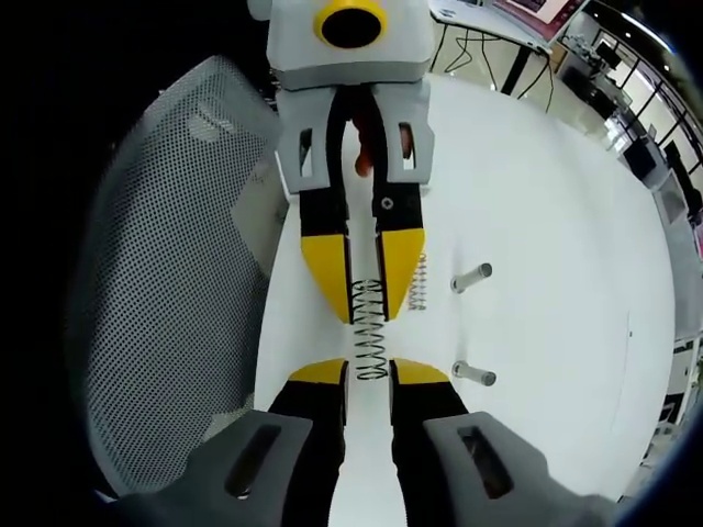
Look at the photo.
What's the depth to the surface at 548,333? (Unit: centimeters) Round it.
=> ~19 centimeters
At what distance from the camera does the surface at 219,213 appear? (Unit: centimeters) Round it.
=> ~19 centimeters
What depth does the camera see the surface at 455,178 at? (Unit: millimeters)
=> ~252 millimeters
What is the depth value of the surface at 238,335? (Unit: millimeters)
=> ~212 millimeters
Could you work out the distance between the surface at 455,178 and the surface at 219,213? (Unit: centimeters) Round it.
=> ~26 centimeters
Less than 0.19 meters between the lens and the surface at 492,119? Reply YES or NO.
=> NO
